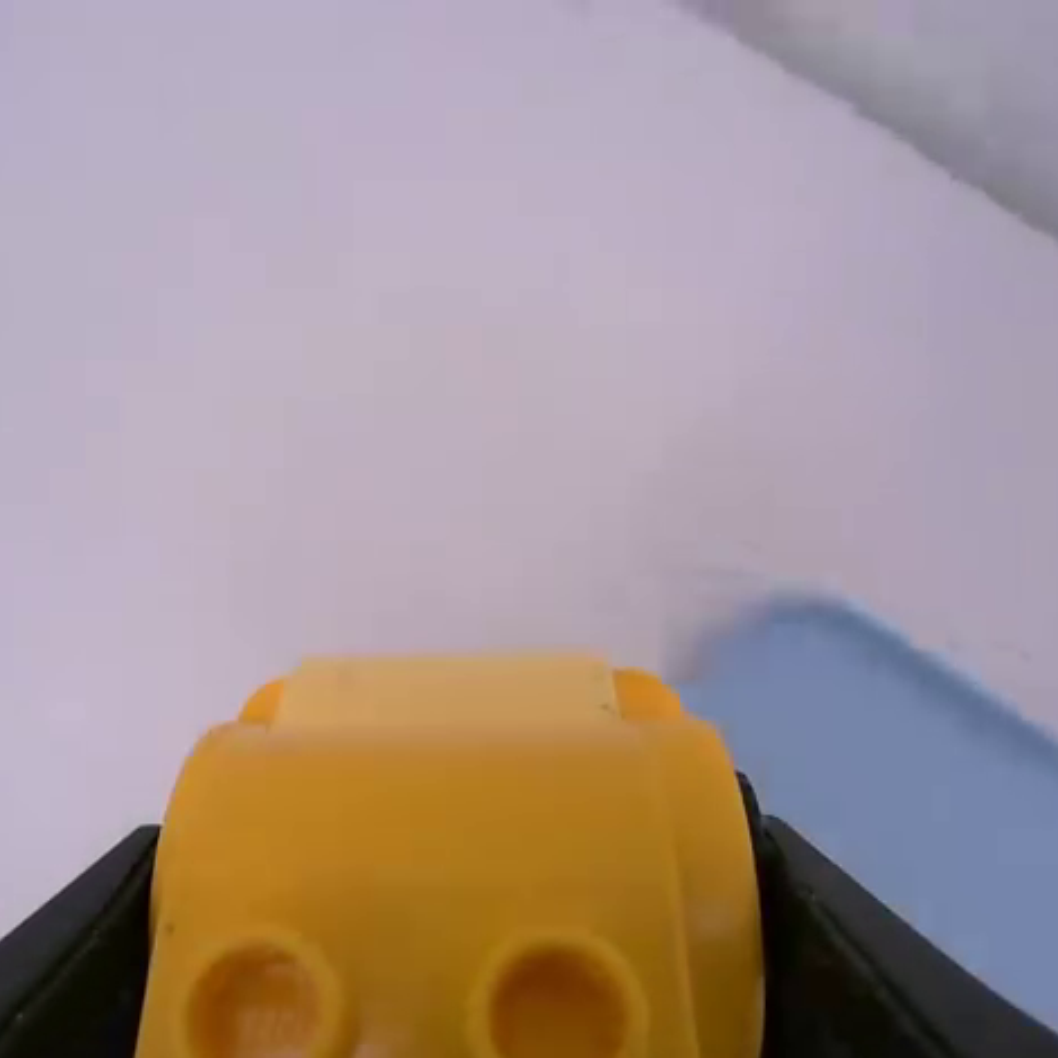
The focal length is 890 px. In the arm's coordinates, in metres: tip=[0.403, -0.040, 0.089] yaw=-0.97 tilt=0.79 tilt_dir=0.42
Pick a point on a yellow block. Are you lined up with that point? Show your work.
Yellow block: pixel (437, 867)
Spot straight below the gripper: (454, 874)
Gap right in the image ~ -0.006 m
Gap up in the image ~ 0.002 m
Image right, in the arm's axes = (cos(yaw), sin(yaw)) = (cos(-0.97), sin(-0.97)) = (0.565, -0.825)
Image up, in the arm's axes = (-sin(yaw), cos(yaw)) = (0.825, 0.565)
Move = gap right * image right + gap up * image up = -0.006 * (0.565, -0.825) + 0.002 * (0.825, 0.565) = (-0.002, 0.006) m
Target = tip + move = (0.403, -0.040) + (-0.002, 0.006) = (0.401, -0.034) m
Distance to move = sqrt((-0.002)**2 + 0.006**2) = 0.006 m
Lined up (within 0.02 m)? 0.006 < 0.02, so yes
